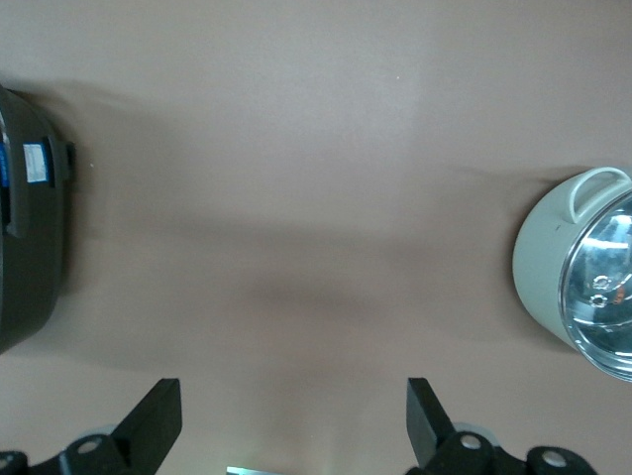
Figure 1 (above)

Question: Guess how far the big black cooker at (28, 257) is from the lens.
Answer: 18.1 inches

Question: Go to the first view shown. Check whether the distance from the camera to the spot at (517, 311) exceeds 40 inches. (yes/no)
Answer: no

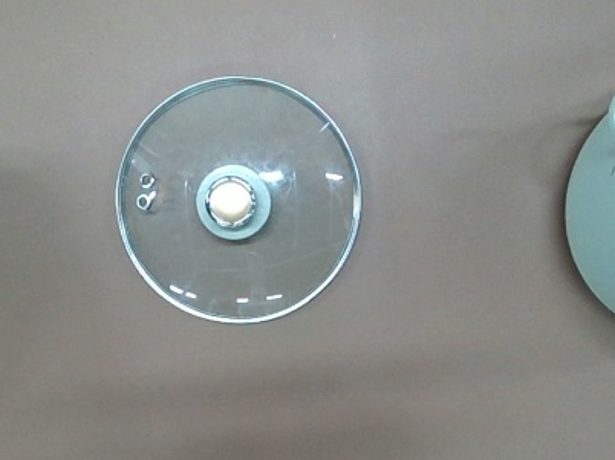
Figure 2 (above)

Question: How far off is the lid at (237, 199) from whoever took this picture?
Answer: 20.9 inches

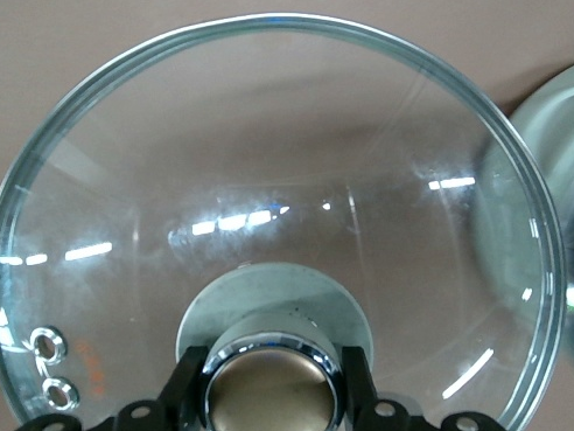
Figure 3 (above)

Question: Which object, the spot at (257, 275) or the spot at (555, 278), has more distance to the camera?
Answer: the spot at (555, 278)

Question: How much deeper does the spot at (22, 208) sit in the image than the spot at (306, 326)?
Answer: 1.7 inches

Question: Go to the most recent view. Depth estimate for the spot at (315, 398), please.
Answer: 5.3 inches

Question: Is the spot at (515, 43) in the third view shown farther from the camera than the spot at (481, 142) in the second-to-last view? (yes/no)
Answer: no

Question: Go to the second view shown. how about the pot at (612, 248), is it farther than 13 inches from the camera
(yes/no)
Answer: yes

